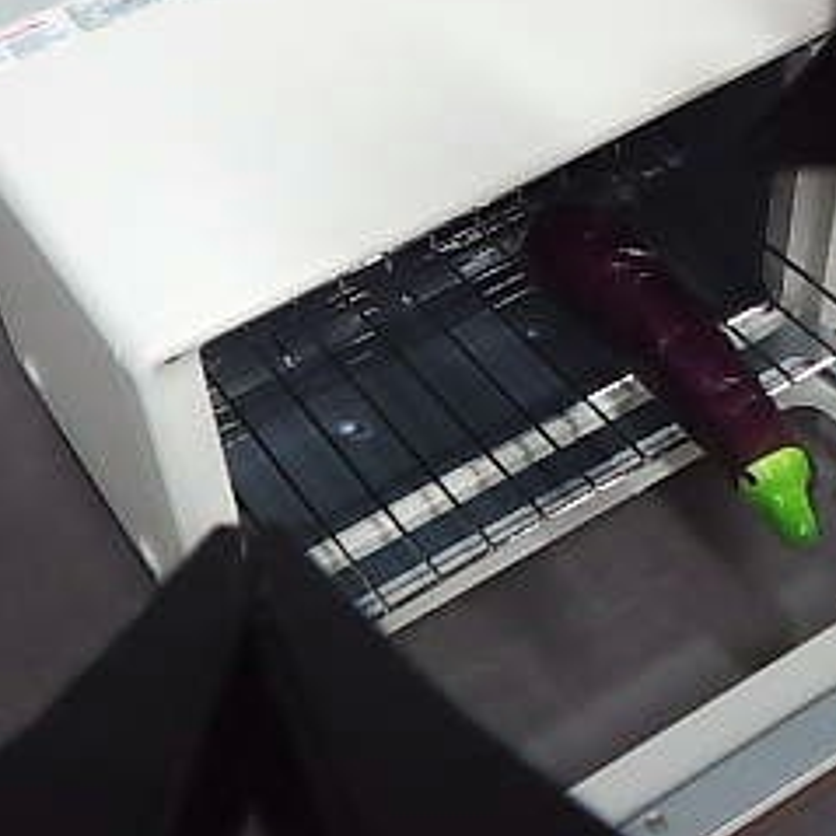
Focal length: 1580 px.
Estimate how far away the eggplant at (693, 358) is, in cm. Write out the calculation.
Physical span ≈ 3.3 cm
Edge pixels: (658, 393), (721, 332)
Apparent span = √((721 - 658)² + (393 - 332)²) = 88 px
Distance = focal length · physical span / apparent span = 1580 · 3.3 / 88 = 59.2 cm
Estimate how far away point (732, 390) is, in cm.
57.8
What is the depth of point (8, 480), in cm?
74.4
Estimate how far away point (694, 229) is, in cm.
71.8
